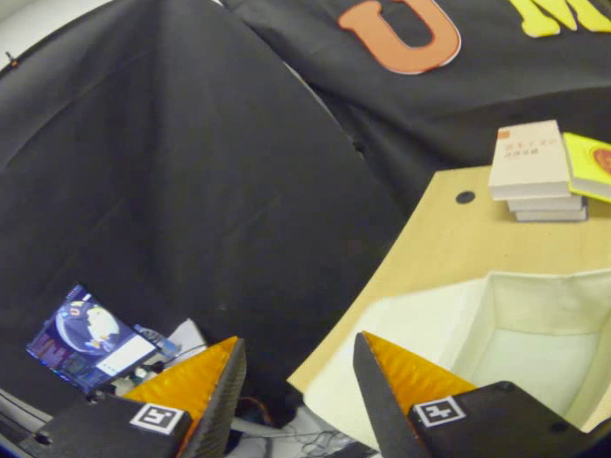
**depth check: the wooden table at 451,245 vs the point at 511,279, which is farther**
I think the wooden table at 451,245.

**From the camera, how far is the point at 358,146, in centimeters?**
Roughly 104.4 cm from the viewpoint.

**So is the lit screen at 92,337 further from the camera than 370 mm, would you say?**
Yes.

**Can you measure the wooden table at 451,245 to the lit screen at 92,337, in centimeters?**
It's about 102.1 cm.

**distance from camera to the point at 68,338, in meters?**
About 0.594 m from the camera.

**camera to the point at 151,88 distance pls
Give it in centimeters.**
I'd say 81.0 cm.

